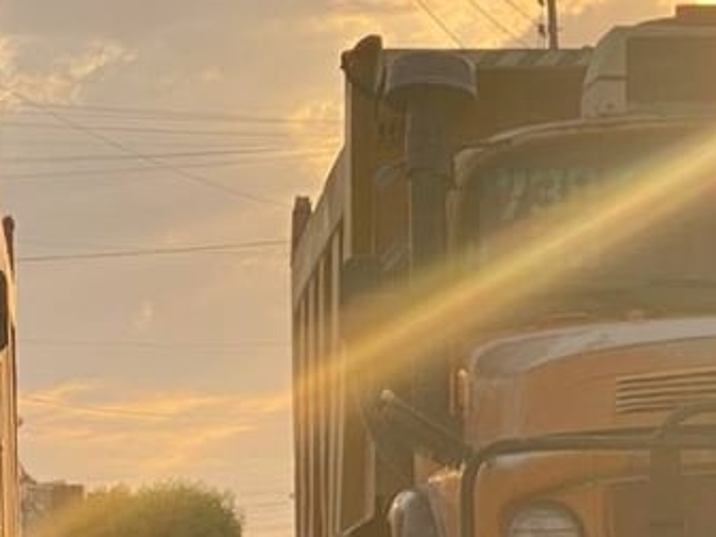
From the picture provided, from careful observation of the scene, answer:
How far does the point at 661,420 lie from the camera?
7.90 m

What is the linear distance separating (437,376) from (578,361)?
884 mm

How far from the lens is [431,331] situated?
8.96 meters

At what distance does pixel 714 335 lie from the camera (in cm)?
803

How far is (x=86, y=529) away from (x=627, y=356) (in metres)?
71.5

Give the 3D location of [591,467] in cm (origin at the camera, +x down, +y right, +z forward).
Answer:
(59, 69, 783)

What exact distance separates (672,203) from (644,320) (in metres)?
0.59

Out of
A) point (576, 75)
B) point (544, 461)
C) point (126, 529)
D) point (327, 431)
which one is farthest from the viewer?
point (126, 529)

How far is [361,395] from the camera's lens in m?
9.37

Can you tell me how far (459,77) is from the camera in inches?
343

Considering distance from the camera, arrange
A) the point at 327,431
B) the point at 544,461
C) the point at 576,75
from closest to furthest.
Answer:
the point at 544,461 → the point at 576,75 → the point at 327,431

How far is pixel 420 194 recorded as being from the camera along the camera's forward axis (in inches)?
347

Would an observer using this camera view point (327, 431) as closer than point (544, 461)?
No

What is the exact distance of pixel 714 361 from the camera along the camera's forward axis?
26.1ft

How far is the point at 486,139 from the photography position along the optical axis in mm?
9603

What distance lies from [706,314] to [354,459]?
2.66 meters

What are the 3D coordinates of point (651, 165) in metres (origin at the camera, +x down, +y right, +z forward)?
(-0.35, 0.99, 9.03)

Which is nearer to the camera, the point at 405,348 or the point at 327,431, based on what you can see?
the point at 405,348

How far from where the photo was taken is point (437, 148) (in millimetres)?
8796

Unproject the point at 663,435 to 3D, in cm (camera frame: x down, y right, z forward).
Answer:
(48, 87, 760)

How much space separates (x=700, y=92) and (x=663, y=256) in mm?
802

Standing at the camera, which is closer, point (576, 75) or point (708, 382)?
point (708, 382)

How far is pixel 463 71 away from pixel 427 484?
1.37 m
